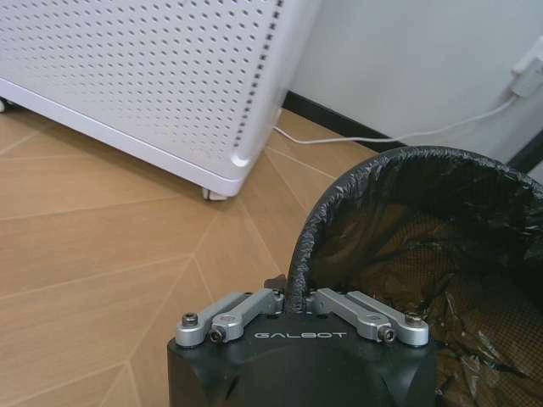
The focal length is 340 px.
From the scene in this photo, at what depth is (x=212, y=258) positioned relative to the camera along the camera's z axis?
1.978ft

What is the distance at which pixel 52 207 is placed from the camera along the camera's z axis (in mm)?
564

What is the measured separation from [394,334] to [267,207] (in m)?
0.61

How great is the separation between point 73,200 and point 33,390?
1.011ft

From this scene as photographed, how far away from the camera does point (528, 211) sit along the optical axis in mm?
228

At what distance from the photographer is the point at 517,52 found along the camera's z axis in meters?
0.79

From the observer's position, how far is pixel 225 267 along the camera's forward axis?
0.60 m

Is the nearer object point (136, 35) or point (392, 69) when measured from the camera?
point (136, 35)

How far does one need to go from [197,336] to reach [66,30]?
22.04 inches

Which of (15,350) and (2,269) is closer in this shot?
(15,350)

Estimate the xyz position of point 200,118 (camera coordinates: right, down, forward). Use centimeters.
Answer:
(-11.6, -14.8, 53.3)

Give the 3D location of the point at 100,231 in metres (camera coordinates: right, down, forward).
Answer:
(-0.294, 0.035, 0.566)

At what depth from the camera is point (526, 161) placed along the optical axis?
32.02 inches

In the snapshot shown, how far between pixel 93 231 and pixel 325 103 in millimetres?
737

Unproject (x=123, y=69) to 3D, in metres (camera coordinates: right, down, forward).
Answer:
(-0.232, -0.220, 0.512)

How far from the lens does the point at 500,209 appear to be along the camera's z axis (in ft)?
0.77

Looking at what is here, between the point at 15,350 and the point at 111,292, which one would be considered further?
the point at 111,292

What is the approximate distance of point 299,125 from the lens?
101.0cm

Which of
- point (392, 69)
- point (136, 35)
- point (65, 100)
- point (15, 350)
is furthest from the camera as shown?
point (392, 69)

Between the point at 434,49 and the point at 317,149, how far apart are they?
0.39 m

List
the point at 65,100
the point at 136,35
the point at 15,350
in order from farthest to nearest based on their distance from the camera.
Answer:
the point at 65,100, the point at 136,35, the point at 15,350

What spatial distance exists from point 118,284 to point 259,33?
418 mm

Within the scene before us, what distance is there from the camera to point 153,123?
22.16 inches
